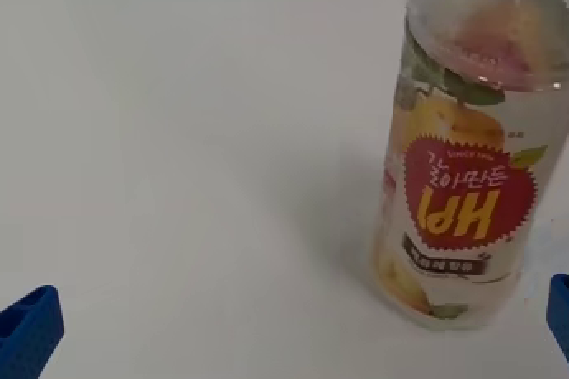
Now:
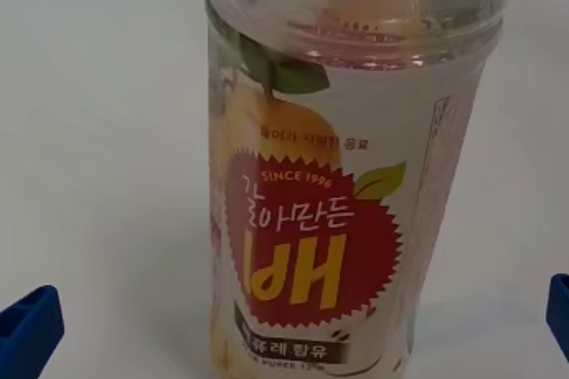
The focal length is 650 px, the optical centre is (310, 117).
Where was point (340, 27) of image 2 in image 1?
[516, 65]
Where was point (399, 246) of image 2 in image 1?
[535, 197]
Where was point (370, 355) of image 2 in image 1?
[503, 269]
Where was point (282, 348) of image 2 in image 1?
[441, 265]
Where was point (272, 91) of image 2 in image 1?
[464, 103]
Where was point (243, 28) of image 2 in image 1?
[449, 66]
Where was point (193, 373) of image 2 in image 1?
[361, 282]
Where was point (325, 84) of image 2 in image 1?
[502, 100]
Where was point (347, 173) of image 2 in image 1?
[505, 152]
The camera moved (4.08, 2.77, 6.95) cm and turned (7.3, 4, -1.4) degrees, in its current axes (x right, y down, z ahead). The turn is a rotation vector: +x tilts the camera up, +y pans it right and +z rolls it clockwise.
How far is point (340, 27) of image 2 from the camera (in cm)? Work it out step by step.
Same point in image 1: (516, 65)
Lens distortion: small
Corrected for the turn = (516, 65) rotated by (-7.3, -4, 1.4) degrees = (467, 153)
Parallax in x = 467 − 340 = 127 px
Pixels from centre = 467 − 310 = 157 px
Depth = (focal length × move right − pixels from centre × move ahead) / parallax = (650 × 4.08 − 157 × 6.95) / 127 = (2652 − 1091.15) / 127 = 1560.85 / 127 = 12.3 cm
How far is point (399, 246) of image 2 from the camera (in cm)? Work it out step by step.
Same point in image 1: (535, 197)
Lens distortion: small
Corrected for the turn = (535, 197) rotated by (-7.3, -4, 1.4) degrees = (487, 285)
Parallax in x = 487 − 399 = 88 px
Pixels from centre = 487 − 310 = 177 px
Depth = (focal length × move right − pixels from centre × move ahead) / parallax = (650 × 4.08 − 177 × 6.95) / 88 = (2652 − 1230.15) / 88 = 1421.85 / 88 = 16.2 cm
